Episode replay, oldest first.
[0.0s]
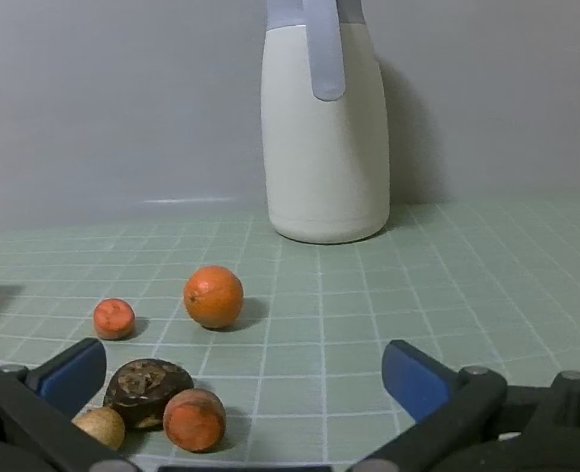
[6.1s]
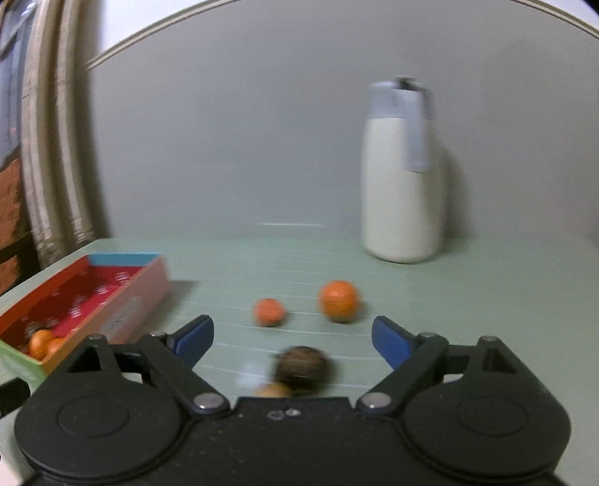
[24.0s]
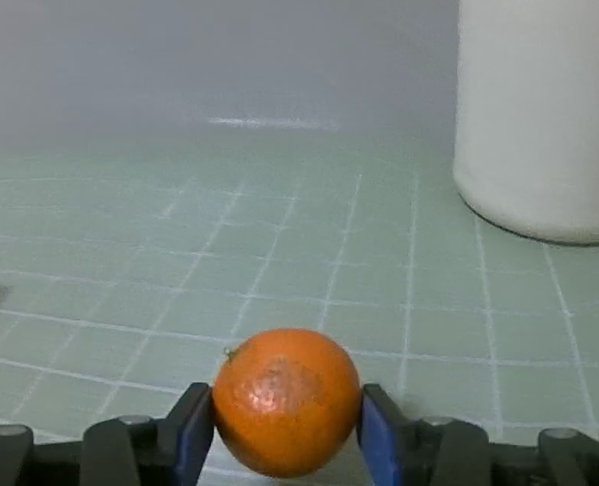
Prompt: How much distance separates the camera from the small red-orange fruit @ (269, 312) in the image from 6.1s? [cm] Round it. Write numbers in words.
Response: Twenty-nine centimetres.

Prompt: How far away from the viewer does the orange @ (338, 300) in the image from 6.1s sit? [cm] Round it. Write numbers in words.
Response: Twenty-seven centimetres.

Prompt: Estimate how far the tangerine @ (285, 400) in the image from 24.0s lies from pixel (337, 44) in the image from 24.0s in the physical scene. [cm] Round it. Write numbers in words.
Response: Thirty-three centimetres.

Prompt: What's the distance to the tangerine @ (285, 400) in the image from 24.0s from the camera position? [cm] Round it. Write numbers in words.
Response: Twelve centimetres.

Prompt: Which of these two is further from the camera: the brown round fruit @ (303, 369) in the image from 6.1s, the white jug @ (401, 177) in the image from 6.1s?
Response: The white jug.

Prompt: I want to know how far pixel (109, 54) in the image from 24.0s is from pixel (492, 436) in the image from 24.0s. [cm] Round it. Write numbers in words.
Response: Forty-one centimetres.

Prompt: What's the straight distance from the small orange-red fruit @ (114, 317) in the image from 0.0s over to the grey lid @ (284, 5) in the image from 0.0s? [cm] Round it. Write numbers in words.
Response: Thirty-one centimetres.

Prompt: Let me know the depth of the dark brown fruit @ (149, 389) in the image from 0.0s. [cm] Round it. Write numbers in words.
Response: Twenty-one centimetres.

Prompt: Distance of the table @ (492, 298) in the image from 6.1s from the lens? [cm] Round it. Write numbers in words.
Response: Twenty-nine centimetres.

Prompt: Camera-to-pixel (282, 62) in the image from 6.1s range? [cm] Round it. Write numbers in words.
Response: Forty-seven centimetres.

